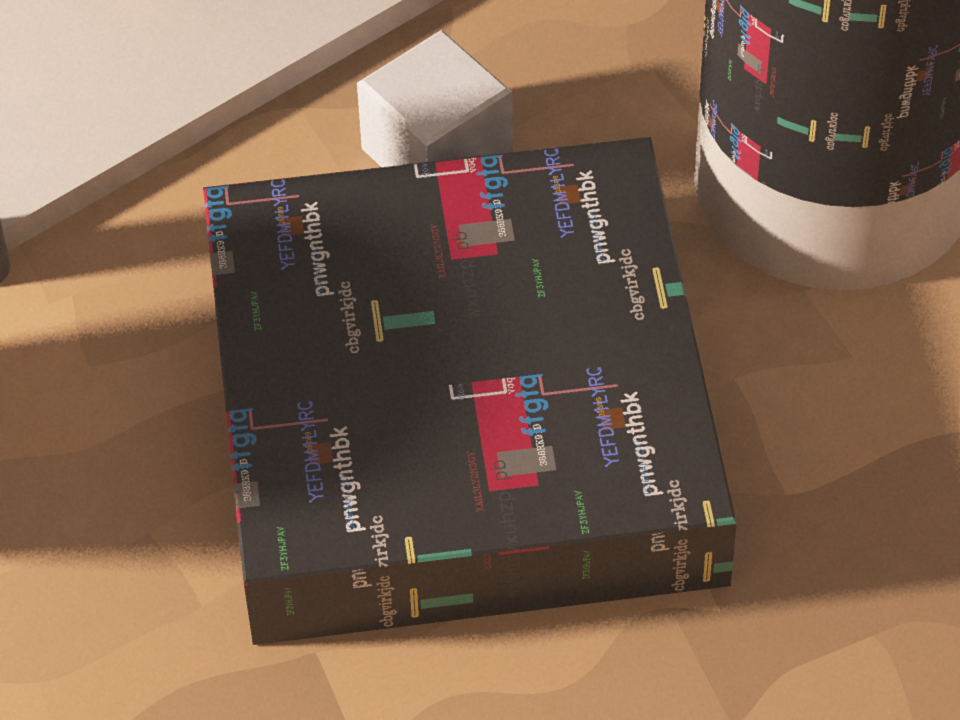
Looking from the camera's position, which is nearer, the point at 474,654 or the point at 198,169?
the point at 474,654

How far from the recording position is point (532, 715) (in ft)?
2.717

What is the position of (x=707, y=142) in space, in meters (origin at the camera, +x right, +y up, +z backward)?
(0.069, 0.066, -0.907)

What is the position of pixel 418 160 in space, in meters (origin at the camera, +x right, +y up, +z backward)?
(-0.019, 0.061, -0.920)

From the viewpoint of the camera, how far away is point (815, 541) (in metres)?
0.861

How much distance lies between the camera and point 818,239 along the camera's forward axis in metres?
0.897

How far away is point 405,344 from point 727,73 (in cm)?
12.2

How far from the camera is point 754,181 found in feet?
2.921

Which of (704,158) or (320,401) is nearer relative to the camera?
(320,401)

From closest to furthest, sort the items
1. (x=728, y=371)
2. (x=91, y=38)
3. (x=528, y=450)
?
(x=528, y=450), (x=728, y=371), (x=91, y=38)

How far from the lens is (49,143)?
37.04 inches

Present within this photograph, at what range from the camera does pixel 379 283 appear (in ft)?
2.874

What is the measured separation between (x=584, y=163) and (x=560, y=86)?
0.232 feet

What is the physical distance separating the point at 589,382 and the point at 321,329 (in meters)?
0.080

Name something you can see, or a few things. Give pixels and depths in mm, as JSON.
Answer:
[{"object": "box", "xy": [463, 392], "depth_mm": 852}]

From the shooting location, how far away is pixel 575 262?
0.880 meters

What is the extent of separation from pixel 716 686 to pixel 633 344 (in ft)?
0.335

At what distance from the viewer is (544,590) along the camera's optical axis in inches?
33.05
